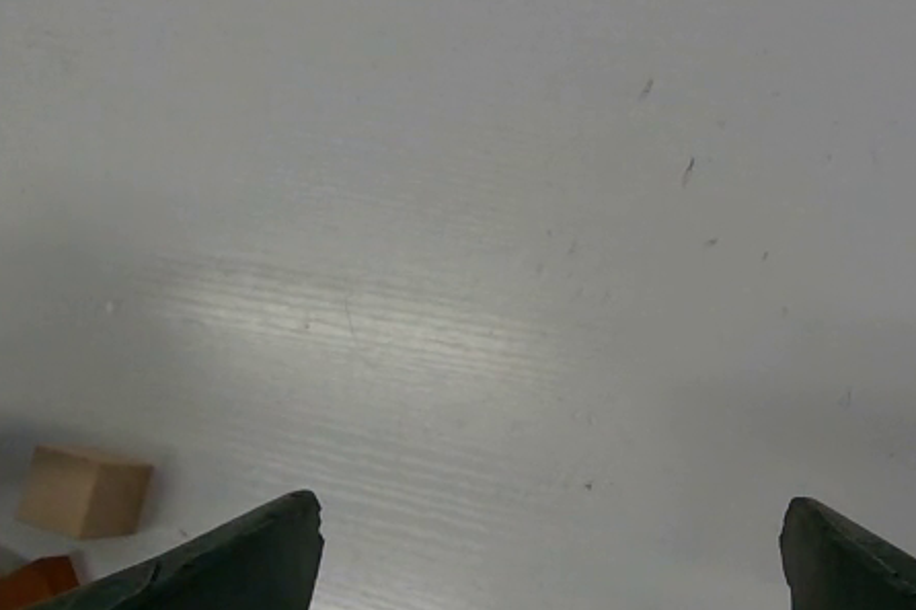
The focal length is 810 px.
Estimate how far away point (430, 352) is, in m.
0.308
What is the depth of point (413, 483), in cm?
30.4
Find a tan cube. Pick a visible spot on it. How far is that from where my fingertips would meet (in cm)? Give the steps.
Where the fingertips would meet: at (548, 512), depth ≈ 14.9 cm
Tan cube: at (85, 489), depth ≈ 29.4 cm
Ahead = object depth - fingertip depth = 29.4 - 14.9 = 14.5 cm
Right of the fingertips ≈ -17.6 cm
Down from the fingertips ≈ 1.0 cm
Distance = √(ahead² + right² + down²) = √(14.5² + (-17.6)² + 1.0²) = 22.8 cm
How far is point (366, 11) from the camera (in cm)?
32.6
